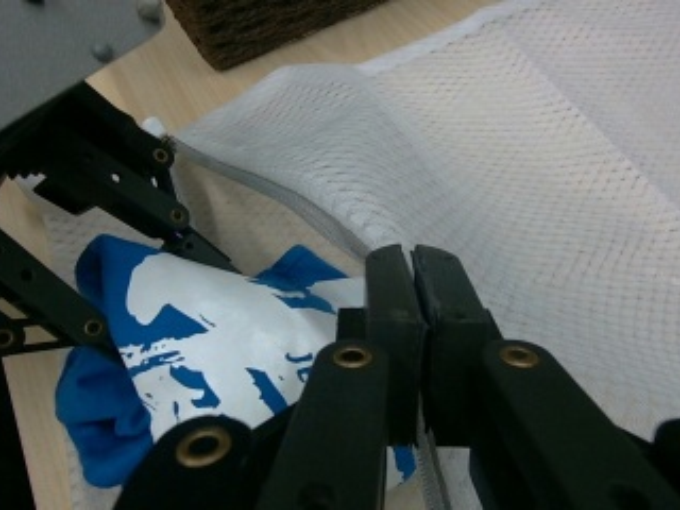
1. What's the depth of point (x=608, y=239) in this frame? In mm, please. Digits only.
227
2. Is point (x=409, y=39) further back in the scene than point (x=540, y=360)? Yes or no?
Yes.
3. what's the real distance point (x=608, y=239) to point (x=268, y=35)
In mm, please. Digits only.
235
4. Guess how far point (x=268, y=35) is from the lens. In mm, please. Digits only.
296
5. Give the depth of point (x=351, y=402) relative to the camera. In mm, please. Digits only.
62
